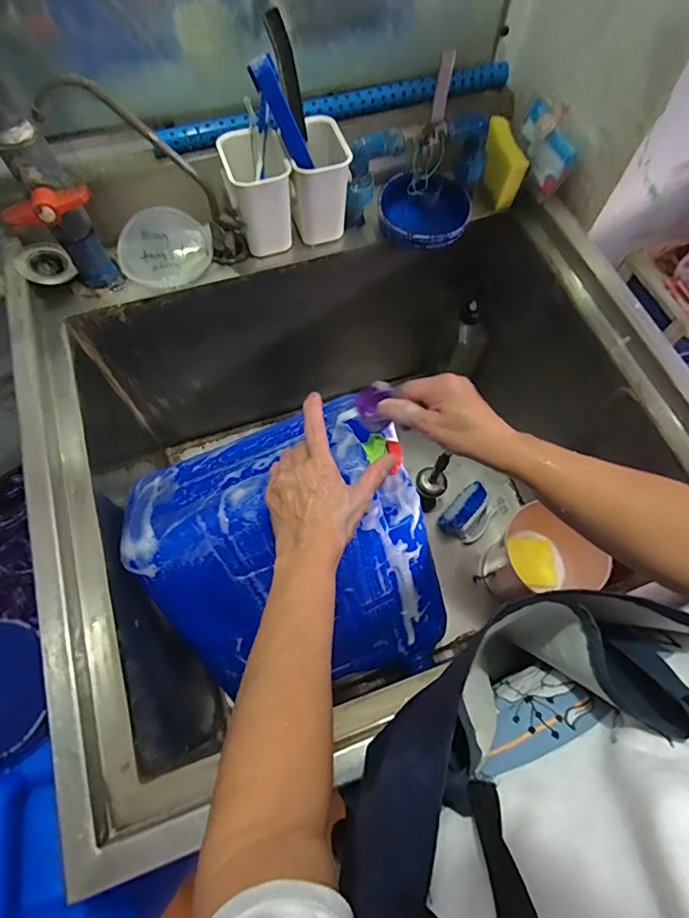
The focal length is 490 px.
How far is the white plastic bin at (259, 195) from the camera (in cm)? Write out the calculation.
Opposite edges: (242, 129), (280, 254)
Physical size ≈ 16.0 cm
Apparent size = √((280 - 242)² + (254 - 129)²) = 131 px
Distance from the camera = focal length × physical size / apparent size = 490 × 16.0 / 131 = 59.8 cm
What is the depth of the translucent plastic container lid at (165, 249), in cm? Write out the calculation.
Opposite edges: (116, 249), (213, 249)
Physical size ≈ 12.4 cm
Apparent size = 213 - 116 = 97 px
Distance from the camera = focal length × physical size / apparent size = 490 × 12.4 / 97 = 62.6 cm
